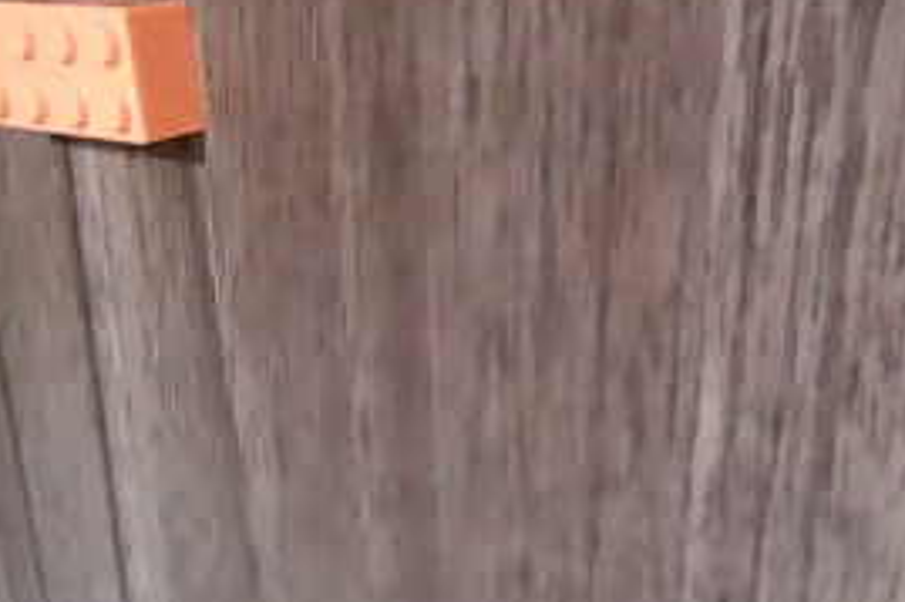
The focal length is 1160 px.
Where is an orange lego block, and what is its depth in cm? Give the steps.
Location: (58, 68)
Edge pixels: (84, 5), (84, 136)
Size in pixels = 136 - 5 = 131 px
Real size ≈ 1.7 cm
Distance = focal length × real size / size in pixels = 1160 × 1.7 / 131 = 15.1 cm
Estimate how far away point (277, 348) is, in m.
0.165
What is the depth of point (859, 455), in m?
0.117
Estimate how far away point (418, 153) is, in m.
0.138
